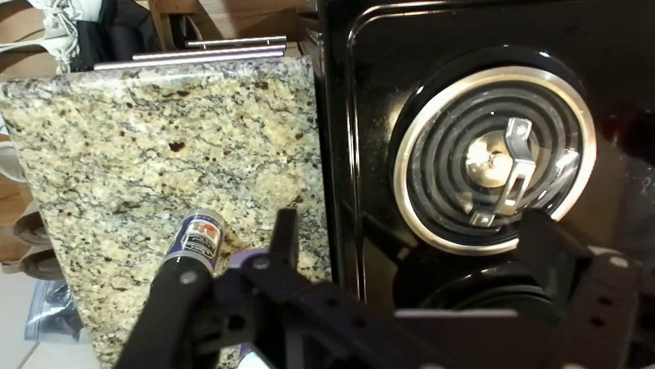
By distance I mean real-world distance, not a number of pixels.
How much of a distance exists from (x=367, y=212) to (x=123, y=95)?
243 mm

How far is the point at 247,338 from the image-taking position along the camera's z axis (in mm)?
117

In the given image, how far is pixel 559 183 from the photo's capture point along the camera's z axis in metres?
0.368

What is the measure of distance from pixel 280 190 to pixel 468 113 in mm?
193

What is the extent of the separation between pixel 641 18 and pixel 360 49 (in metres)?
0.233

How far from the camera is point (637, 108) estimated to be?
36.1cm

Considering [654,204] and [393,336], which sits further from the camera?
[654,204]

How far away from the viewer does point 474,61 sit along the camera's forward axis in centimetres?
32.5

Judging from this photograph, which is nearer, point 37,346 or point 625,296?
point 625,296

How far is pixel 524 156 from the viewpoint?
31.3 cm

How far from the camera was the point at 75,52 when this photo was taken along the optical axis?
66.8 centimetres

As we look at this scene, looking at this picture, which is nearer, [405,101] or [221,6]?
[405,101]

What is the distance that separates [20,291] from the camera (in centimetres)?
121.2

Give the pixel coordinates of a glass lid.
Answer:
(493, 161)

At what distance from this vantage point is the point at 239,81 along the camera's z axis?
0.372m

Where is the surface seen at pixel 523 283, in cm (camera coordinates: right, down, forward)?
(20.1, 10.1, 41.6)

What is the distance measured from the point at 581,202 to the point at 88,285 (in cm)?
50.9

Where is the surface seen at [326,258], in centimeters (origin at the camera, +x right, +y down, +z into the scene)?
(-0.1, 8.2, 45.0)
